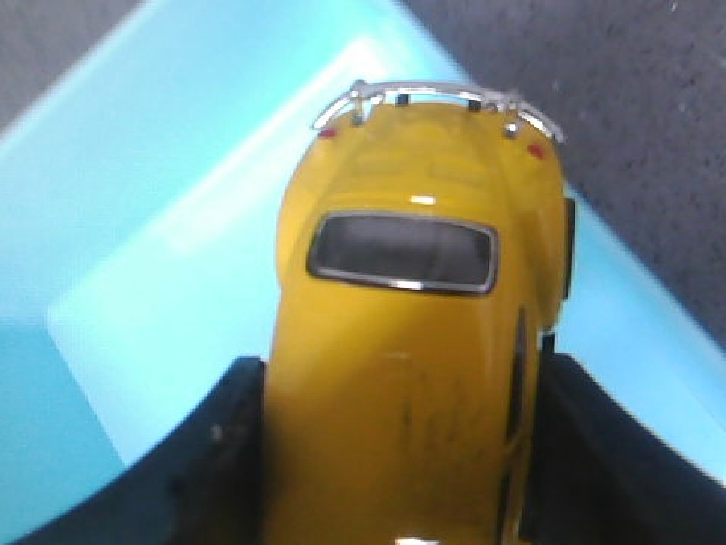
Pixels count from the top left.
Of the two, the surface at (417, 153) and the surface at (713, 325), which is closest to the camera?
surface at (417, 153)
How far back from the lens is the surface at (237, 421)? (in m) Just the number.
0.090
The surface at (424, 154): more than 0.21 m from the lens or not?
Nope
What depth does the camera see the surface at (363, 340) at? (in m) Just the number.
0.093
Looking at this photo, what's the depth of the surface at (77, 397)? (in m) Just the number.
0.357
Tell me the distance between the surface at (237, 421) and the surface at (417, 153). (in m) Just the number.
0.043
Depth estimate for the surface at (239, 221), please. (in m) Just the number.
0.345
